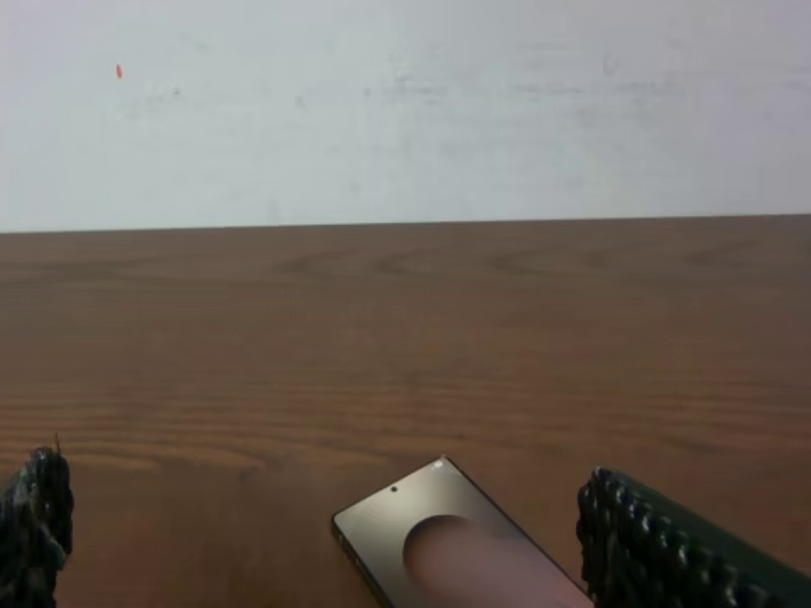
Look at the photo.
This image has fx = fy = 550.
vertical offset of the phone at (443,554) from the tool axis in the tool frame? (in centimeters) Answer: 14.9 cm down
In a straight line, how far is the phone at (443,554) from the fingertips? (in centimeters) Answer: 19.2 cm
